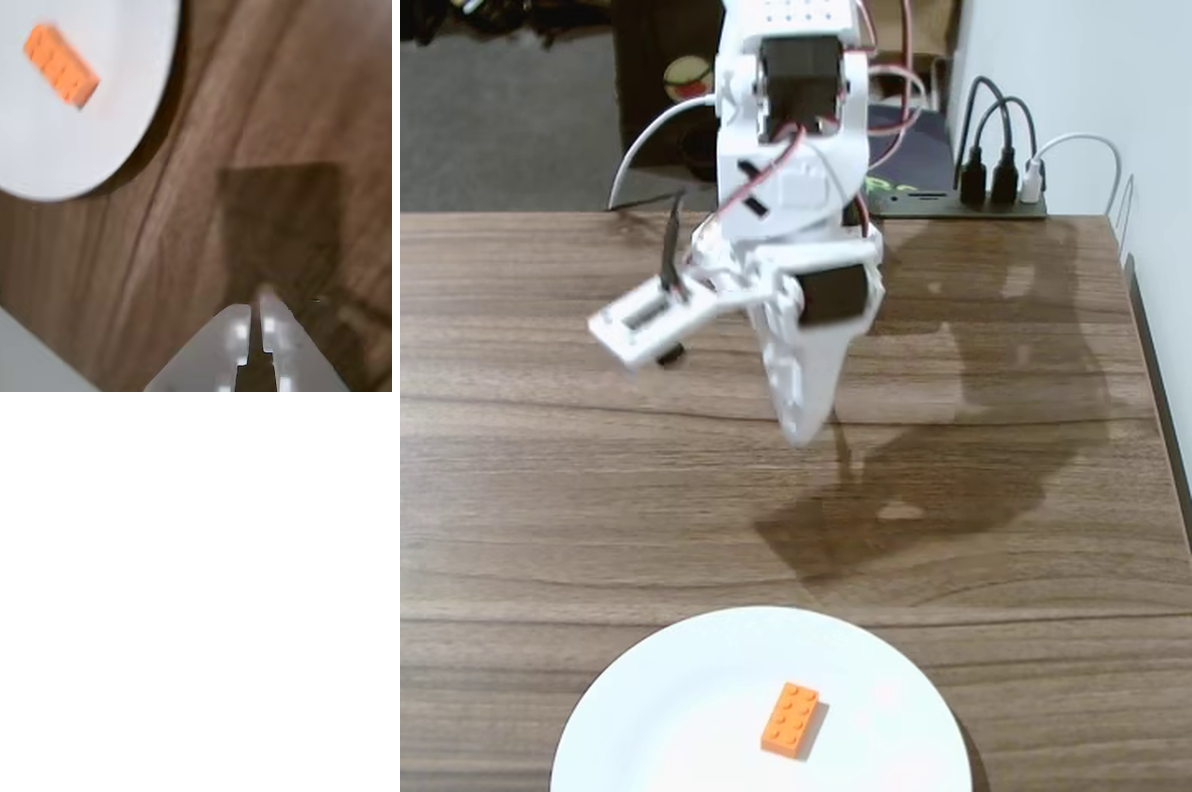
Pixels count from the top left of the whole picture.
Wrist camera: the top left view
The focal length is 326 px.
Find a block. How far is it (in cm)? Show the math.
Position in the image: (61, 66)
Edges: (44, 78), (76, 51)
Span in pixels = sqrt((76 - 44)**2 + (78 - 51)**2) = 42 px
Physical span ~ 2.2 cm
Distance = focal length * physical span / span in pixels = 326 * 2.2 / 42 = 17.1 cm
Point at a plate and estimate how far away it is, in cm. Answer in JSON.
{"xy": [121, 118], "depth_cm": 15.7}
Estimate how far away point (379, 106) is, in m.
0.126
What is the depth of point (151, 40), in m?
0.139
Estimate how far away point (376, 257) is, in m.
0.140
